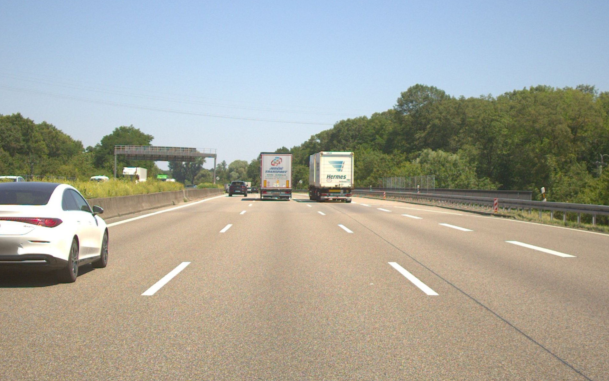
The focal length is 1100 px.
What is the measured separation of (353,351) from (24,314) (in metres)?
4.42

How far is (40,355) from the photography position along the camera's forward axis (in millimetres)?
9576

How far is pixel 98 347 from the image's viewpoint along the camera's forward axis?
1003 centimetres

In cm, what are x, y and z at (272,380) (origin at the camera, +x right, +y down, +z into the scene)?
(-24, 145, 852)

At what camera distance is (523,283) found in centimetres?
1664

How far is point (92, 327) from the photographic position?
1138 centimetres

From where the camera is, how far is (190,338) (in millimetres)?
10612

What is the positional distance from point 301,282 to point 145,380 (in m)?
8.17

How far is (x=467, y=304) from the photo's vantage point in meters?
13.8

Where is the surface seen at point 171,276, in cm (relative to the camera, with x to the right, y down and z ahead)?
(-211, 135, 1750)

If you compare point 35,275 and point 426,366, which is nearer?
point 426,366

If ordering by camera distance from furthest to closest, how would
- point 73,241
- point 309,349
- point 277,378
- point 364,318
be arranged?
1. point 73,241
2. point 364,318
3. point 309,349
4. point 277,378

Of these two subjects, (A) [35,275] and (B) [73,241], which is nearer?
(A) [35,275]

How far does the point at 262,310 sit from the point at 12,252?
3.10 metres

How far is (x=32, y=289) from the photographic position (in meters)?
15.3

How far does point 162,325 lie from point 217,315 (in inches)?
39.5

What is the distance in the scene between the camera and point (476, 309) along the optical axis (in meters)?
13.3

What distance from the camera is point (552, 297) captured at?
47.8 feet

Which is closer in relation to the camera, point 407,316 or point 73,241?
point 407,316

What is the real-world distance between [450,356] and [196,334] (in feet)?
8.80

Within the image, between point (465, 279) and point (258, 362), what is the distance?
28.2 ft

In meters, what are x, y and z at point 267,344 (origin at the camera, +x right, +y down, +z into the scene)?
(-0.35, 1.44, 10.38)

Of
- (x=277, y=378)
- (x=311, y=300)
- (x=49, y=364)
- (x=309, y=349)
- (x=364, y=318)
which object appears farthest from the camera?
(x=311, y=300)
